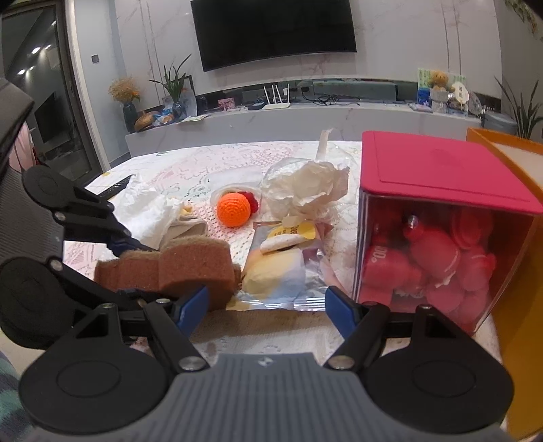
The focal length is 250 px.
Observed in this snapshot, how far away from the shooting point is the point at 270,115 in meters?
1.633

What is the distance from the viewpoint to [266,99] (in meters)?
1.761

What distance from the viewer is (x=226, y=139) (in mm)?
1855

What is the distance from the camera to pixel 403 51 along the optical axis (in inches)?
48.20

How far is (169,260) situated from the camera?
16.4 centimetres

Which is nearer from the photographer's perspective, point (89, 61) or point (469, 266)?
point (469, 266)

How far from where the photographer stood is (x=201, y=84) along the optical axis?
1.861 metres

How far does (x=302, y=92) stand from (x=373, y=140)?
1771 millimetres

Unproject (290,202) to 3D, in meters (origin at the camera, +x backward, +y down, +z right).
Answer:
(-0.223, -0.025, 0.020)

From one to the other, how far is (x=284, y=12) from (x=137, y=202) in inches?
69.61

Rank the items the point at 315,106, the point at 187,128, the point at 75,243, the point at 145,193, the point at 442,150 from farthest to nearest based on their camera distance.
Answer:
the point at 187,128
the point at 315,106
the point at 75,243
the point at 145,193
the point at 442,150

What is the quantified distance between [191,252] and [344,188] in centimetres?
13.8

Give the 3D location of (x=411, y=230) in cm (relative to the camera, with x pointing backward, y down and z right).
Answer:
(-12.6, 0.0, 7.9)

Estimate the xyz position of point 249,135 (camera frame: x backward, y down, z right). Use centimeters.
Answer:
(-177.9, -69.6, -13.0)

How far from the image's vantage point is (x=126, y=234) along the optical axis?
17.8 centimetres

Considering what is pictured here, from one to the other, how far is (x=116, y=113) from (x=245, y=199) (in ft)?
8.793

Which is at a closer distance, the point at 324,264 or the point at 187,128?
the point at 324,264

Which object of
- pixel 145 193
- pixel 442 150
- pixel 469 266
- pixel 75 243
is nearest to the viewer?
pixel 469 266

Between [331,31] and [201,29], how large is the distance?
3.235 ft

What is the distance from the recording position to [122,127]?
2.246m

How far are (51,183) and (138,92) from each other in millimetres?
2623

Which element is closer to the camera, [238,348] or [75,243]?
[238,348]

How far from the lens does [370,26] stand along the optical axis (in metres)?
1.197
